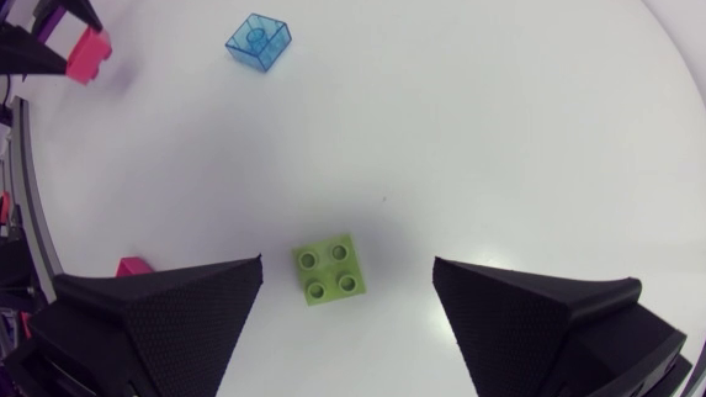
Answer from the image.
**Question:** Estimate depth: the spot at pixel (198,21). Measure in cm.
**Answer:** Roughly 18.3 cm.

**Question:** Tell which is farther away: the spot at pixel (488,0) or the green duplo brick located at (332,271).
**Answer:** I'd go with the spot at pixel (488,0).

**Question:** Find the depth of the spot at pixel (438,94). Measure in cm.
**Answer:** Approximately 16.7 cm.

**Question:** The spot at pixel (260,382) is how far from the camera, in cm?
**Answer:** Close to 15.0 cm.

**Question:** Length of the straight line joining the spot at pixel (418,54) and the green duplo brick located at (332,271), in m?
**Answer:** 0.150 m

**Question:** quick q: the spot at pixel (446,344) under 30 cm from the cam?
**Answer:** yep

